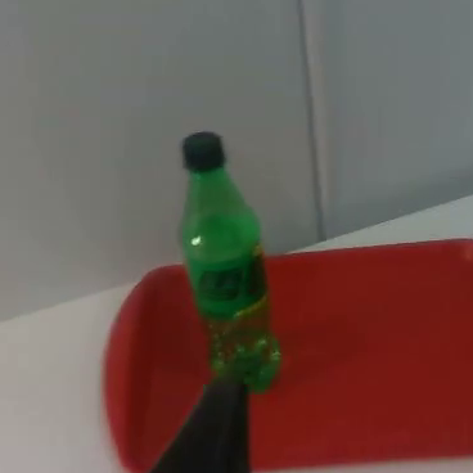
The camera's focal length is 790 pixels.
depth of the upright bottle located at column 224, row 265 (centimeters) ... 57.5
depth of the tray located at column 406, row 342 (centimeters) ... 69.8
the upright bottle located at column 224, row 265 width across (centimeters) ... 5.9
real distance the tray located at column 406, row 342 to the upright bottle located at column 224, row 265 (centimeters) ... 21.1
